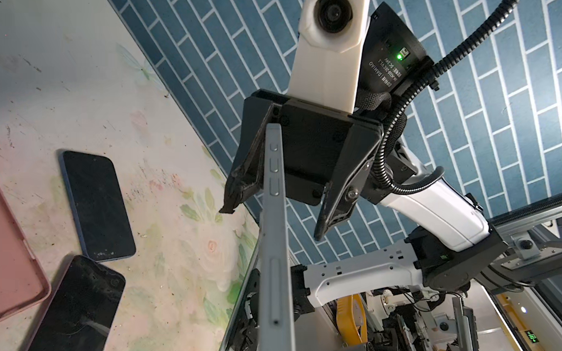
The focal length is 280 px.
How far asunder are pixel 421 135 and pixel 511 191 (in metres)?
0.267

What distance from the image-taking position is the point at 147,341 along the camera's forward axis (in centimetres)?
34.8

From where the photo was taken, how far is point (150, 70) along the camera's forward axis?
2.131 ft

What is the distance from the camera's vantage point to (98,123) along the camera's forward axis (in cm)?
45.1

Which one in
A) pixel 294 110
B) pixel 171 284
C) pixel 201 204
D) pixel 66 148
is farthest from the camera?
pixel 201 204

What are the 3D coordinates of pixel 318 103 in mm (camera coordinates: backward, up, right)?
(-186, 41, 23)

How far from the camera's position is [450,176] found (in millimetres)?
717

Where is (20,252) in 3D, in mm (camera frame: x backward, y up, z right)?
(-278, -76, -279)

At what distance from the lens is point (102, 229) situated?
1.186ft

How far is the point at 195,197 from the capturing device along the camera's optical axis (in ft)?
1.908

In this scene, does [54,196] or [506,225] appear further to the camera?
[506,225]

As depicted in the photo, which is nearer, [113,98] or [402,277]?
[402,277]

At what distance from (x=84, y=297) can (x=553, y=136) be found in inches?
36.20

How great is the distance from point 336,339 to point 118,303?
2.496 ft

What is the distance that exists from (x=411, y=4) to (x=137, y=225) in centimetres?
63.9

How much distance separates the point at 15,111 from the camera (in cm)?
34.7

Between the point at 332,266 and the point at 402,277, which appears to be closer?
the point at 402,277

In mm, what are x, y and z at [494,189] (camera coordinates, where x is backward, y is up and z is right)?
(-714, -38, 526)

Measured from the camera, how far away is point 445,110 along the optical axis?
667mm

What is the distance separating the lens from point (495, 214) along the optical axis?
0.736 meters

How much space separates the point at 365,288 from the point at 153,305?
0.349m

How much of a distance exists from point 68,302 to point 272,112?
30.2 cm

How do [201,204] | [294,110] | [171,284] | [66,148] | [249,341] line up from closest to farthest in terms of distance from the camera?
[294,110] < [66,148] < [171,284] < [249,341] < [201,204]
